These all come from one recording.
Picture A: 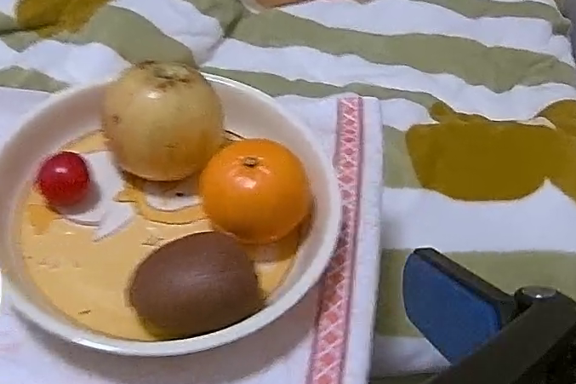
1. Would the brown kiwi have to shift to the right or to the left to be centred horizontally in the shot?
right
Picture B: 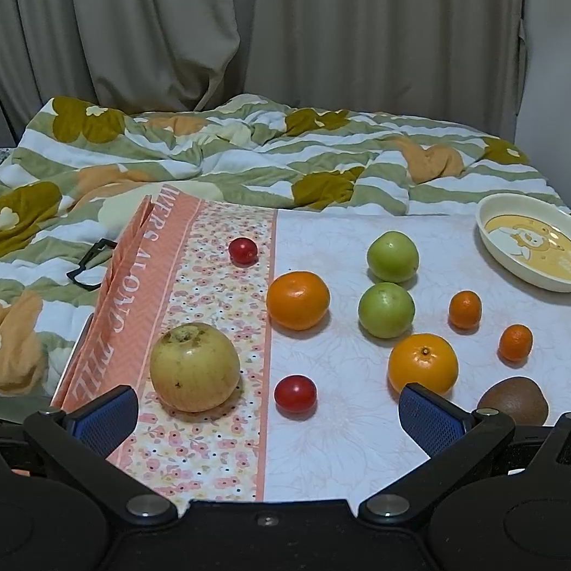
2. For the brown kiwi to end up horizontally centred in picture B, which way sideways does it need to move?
left
